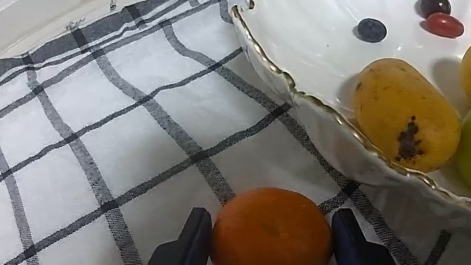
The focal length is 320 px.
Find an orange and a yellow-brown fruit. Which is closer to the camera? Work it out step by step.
Orange: at (270, 236), depth ≈ 9.9 cm
Yellow-brown fruit: at (406, 118), depth ≈ 12.5 cm
Compare the depths: 9.9 < 12.5
Closer to the camera: orange
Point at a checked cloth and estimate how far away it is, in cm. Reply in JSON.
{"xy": [73, 155], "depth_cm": 16.4}
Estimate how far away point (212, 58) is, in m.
0.218
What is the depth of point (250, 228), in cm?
10.2
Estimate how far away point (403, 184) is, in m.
0.093
